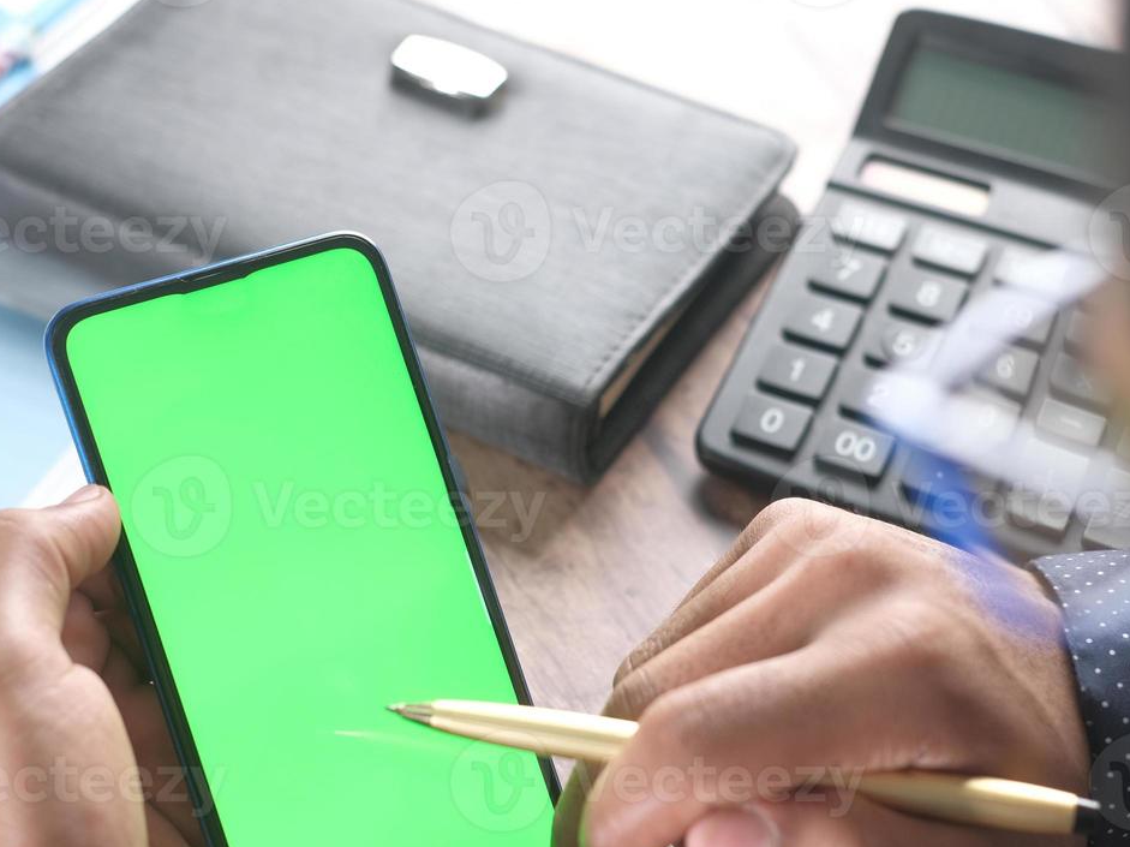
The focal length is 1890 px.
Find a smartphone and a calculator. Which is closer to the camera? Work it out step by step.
Smartphone: pixel (312, 610), depth ≈ 40.0 cm
Calculator: pixel (914, 264), depth ≈ 47.3 cm
Compare the depths: 40.0 < 47.3
Closer: smartphone
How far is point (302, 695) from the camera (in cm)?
39.4
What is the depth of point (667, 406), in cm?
48.2
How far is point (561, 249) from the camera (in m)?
0.472
